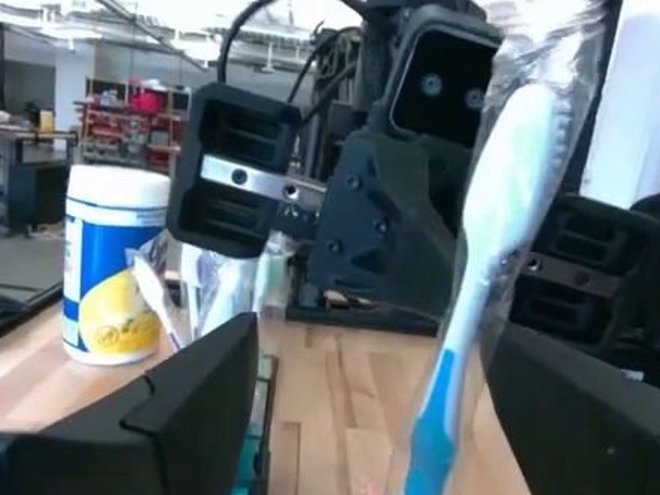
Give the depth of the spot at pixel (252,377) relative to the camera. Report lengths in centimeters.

Depth: 10.3 cm.

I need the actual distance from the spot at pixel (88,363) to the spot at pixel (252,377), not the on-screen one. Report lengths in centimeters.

Roughly 46.4 cm in a straight line.

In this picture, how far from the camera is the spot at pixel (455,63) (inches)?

Looks like 7.3 in.

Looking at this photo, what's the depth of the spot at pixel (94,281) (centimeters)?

About 48.2 cm from the camera.

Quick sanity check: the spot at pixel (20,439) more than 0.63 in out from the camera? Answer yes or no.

Yes.

